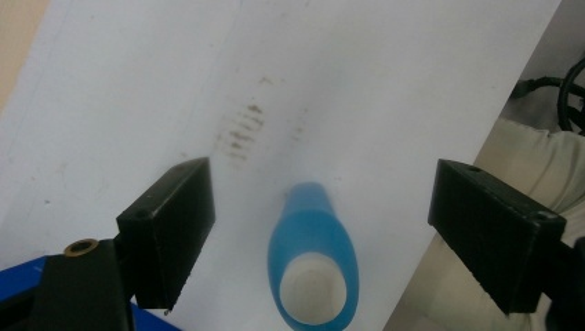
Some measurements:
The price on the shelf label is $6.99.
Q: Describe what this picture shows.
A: A blue bottle-shaped object with a white end is on a marked white surface between two black gripper fingers, with beige fabric and a black cable off to the right.
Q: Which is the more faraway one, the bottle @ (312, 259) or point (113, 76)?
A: Point (113, 76)
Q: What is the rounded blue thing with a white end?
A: It looks like a plastic bottle
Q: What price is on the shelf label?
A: The shelf label price is $6.99.
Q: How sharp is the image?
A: Slightly blurry
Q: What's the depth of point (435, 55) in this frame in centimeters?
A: 31.7cm
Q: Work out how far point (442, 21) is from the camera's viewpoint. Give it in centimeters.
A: 31.5cm
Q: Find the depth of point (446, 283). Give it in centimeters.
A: 43.2cm
